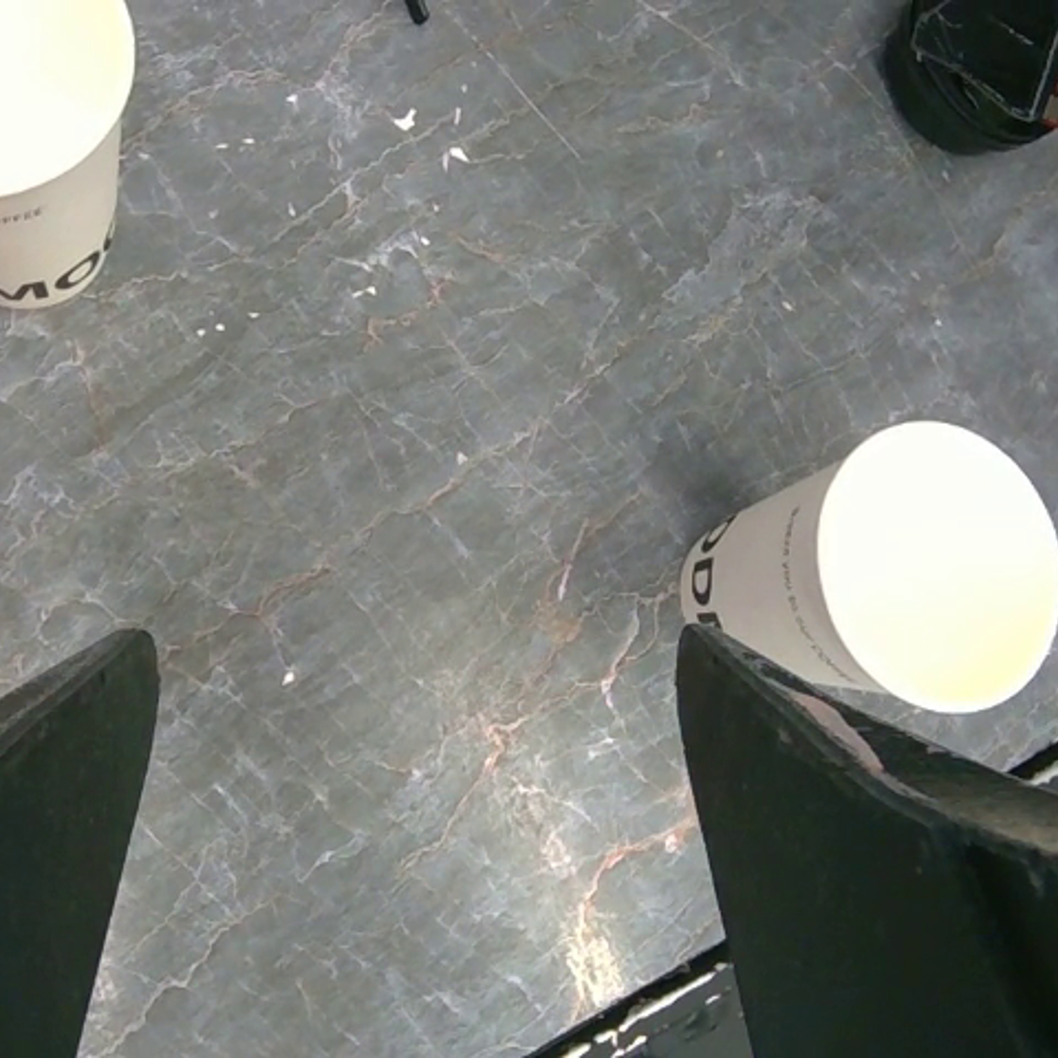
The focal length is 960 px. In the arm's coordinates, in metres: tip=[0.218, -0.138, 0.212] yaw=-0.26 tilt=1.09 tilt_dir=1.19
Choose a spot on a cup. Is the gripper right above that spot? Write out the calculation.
Cup: at (880, 578)
Where the gripper would land: (290, 690)
Error right in the picture: about 0.164 m
Error up in the picture: about 0.029 m
Picture right, in the arm's axes = (cos(yaw), sin(yaw)) = (cos(-0.26), sin(-0.26)) = (0.966, -0.257)
Picture up, in the arm's axes = (-sin(yaw), cos(yaw)) = (0.257, 0.966)
Move = error right * picture right + error up * picture up = 0.164 * (0.966, -0.257) + 0.029 * (0.257, 0.966) = (0.166, -0.014) m
Target = tip + move = (0.218, -0.138) + (0.166, -0.014) = (0.384, -0.152) m
Distance to move = sqrt(0.166^2 + (-0.014)^2) = 0.167 m
Lined up (within 0.02 m)? 0.167 >= 0.02, so no
